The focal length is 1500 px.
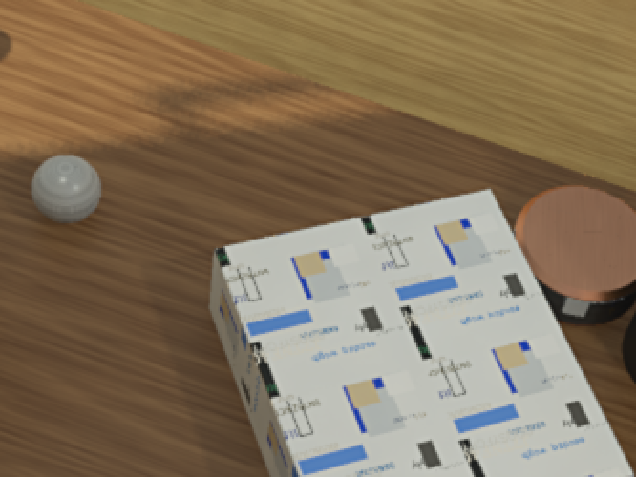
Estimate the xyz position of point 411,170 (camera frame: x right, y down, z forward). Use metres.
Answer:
(0.059, -0.043, 0.946)

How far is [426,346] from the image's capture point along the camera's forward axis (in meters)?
0.797

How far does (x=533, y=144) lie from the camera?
1230 mm

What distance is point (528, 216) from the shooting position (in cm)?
88.9

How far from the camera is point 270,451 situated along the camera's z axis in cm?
79.5

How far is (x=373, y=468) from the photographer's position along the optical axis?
75.1cm

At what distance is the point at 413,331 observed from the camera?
2.632 feet

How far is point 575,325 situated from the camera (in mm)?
883

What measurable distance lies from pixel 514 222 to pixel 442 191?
49 mm

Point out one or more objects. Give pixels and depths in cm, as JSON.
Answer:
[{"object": "ball", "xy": [65, 189], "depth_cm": 86.5}, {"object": "box", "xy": [411, 395], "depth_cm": 77.8}, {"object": "can", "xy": [585, 252], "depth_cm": 87.7}]

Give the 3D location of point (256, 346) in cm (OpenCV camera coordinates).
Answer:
(-3.2, 5.6, 78.6)

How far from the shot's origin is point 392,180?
94.0cm
